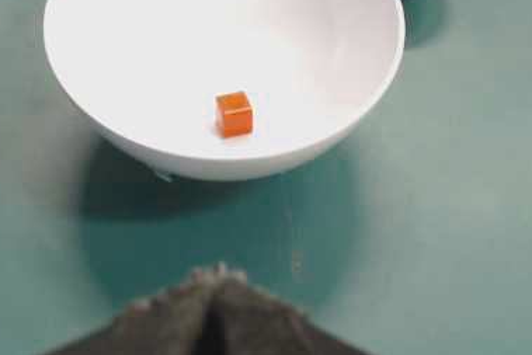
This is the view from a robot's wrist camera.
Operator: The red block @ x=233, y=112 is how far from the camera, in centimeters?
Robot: 31.9 cm
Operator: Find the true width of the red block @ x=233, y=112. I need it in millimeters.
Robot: 13 mm
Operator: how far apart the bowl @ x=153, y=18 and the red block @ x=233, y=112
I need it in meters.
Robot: 0.056 m
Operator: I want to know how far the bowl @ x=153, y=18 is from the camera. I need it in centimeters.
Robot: 34.4 cm
